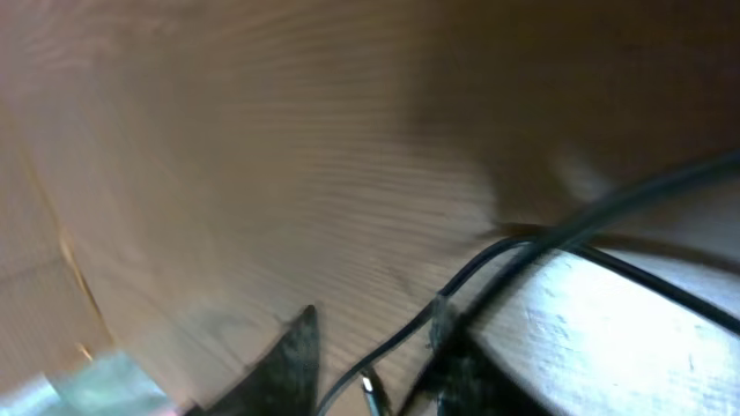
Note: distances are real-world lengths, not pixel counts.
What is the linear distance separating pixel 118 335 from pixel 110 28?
1.927 feet

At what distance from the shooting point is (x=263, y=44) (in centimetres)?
14.7

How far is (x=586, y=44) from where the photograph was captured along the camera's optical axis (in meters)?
0.082

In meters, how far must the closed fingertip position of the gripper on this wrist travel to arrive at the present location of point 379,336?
0.077

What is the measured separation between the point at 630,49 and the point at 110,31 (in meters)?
0.272

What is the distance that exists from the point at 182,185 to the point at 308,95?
0.143 metres

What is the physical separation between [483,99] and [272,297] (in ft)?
0.554

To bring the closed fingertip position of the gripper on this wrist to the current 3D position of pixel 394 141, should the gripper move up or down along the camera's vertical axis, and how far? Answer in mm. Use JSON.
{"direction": "up", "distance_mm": 56}

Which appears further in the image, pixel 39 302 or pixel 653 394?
pixel 39 302

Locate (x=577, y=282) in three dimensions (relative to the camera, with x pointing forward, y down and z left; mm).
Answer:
(102, 21, -58)

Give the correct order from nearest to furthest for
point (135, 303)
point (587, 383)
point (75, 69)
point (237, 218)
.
point (587, 383), point (237, 218), point (75, 69), point (135, 303)

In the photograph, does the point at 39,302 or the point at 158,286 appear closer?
the point at 158,286

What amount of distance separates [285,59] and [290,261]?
98 millimetres

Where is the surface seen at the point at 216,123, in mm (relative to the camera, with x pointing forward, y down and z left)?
(189, -42, 76)

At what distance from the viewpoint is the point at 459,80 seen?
0.103m

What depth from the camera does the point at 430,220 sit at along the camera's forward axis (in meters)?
0.126

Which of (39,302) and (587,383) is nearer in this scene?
(587,383)

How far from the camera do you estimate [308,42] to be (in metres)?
0.132

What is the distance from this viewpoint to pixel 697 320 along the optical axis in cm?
8.7

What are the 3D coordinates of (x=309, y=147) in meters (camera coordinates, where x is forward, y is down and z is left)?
(0.152, -0.024, 0.023)

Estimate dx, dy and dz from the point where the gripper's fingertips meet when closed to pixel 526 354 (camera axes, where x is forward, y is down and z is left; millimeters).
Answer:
(26, 13, -52)

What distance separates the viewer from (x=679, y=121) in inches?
3.01

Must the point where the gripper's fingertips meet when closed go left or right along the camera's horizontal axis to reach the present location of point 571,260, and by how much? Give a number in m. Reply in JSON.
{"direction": "right", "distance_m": 0.056}

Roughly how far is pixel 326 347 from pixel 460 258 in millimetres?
109

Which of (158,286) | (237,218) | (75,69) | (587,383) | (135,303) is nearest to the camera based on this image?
(587,383)

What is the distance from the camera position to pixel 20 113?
0.489 m

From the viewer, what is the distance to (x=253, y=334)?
257 mm
